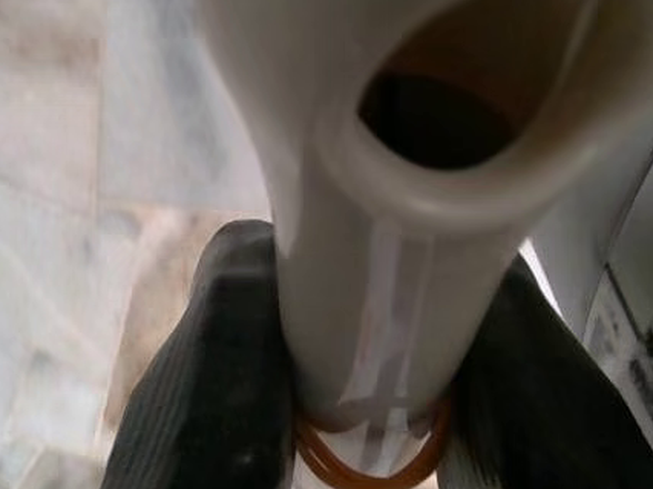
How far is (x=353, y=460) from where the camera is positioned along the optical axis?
71 mm

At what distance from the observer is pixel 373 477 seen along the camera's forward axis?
0.07 m

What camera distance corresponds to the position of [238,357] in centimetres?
6.2

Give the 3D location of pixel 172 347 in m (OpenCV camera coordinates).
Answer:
(-0.015, 0.010, 0.062)

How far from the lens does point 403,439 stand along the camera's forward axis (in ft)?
0.23

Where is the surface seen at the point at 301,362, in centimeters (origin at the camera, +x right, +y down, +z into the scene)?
(-0.3, 1.3, 6.8)

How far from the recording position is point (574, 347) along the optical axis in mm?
66

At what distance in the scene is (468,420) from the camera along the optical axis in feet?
0.22

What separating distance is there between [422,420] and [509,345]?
0.51 inches

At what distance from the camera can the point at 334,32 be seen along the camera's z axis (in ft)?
0.18

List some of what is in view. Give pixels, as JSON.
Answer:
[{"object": "cream broom handle", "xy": [426, 74]}]

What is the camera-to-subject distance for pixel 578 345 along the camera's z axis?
2.61 inches
